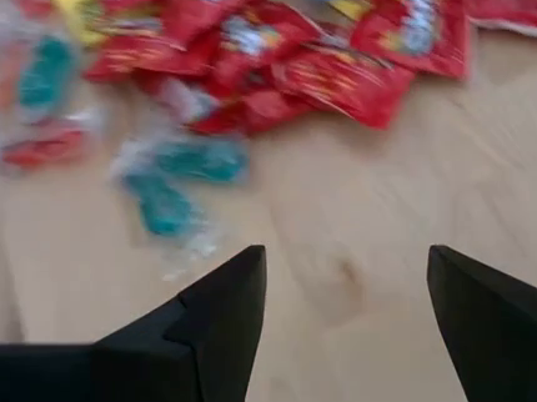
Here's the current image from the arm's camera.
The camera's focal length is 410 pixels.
From the camera's perspective, does the hand sit right or left of the teal sweet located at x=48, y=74?
Answer: right
Would going 6 centimetres forward leave the gripper's fingertips short of the teal sweet? True or false?
Answer: true
Should the gripper move down or up in the image if it needs to close in on the teal sweet?
Answer: up
